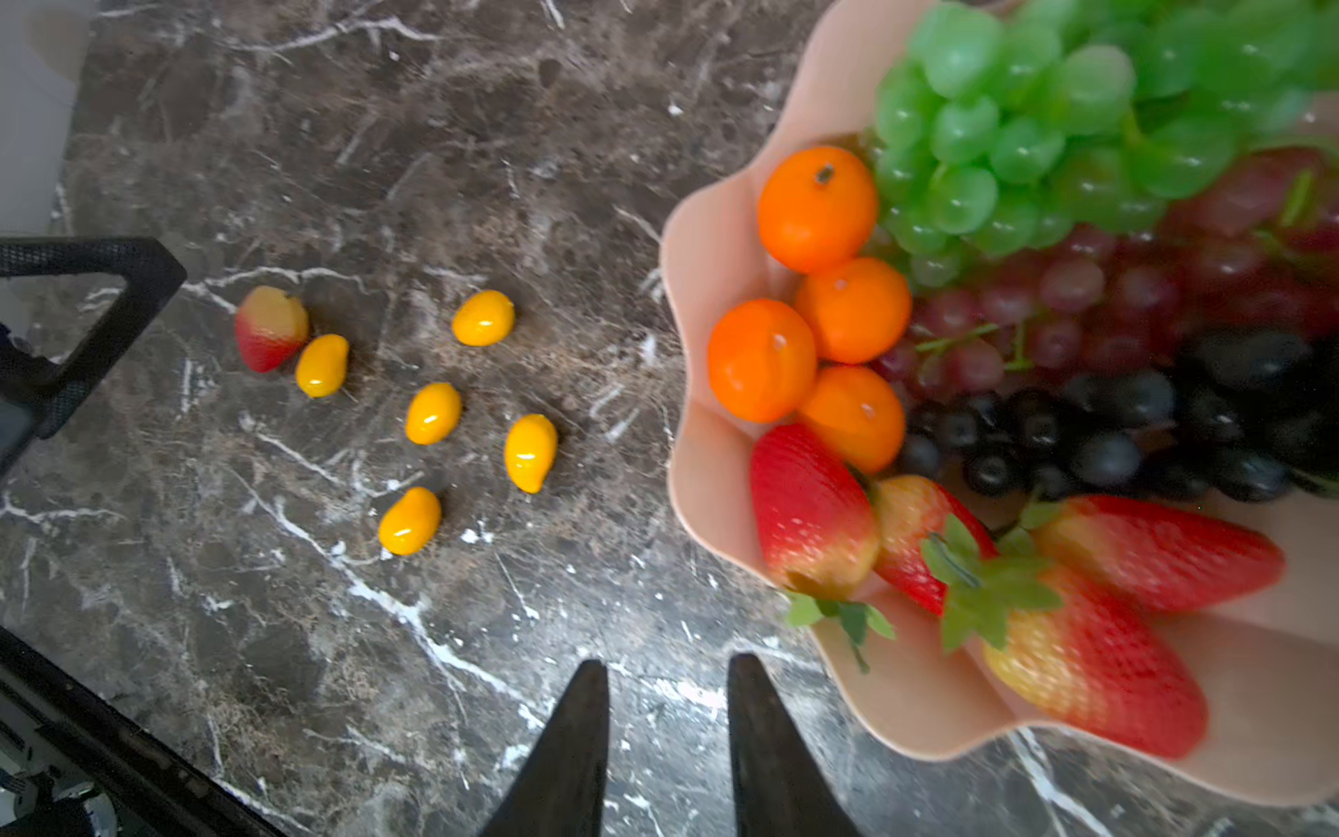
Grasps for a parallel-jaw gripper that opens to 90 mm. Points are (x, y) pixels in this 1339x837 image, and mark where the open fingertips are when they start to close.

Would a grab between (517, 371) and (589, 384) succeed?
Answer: No

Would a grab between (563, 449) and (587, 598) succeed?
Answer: No

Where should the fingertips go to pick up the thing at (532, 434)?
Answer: [[525, 384], [554, 525]]

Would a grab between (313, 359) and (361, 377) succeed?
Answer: Yes

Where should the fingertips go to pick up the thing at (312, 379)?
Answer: [[313, 431], [356, 303]]

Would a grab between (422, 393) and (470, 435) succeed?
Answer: Yes

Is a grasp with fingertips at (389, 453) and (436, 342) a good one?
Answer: No

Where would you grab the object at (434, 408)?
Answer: [[421, 450], [467, 379]]

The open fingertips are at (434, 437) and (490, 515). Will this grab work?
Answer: No

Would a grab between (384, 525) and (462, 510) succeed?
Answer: Yes

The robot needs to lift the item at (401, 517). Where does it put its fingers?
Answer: [[391, 477], [458, 568]]

